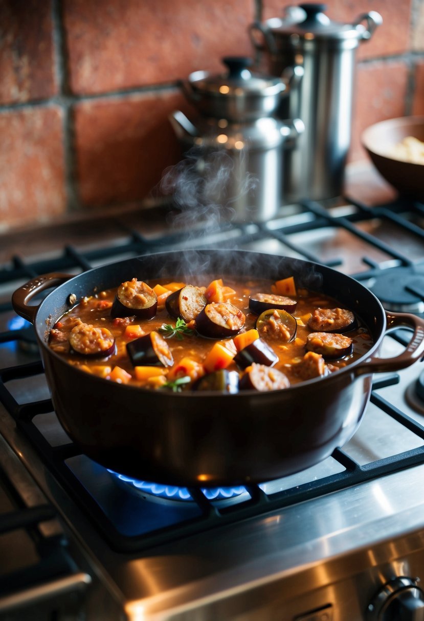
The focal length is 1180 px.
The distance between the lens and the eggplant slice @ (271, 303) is 108.5 cm.
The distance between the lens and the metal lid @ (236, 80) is 140.3 cm.
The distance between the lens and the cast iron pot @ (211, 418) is 87.3 cm.
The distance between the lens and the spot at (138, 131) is 150.3 cm.
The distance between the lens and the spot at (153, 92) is 149.5 cm.
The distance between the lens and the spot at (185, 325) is 106.4 cm.
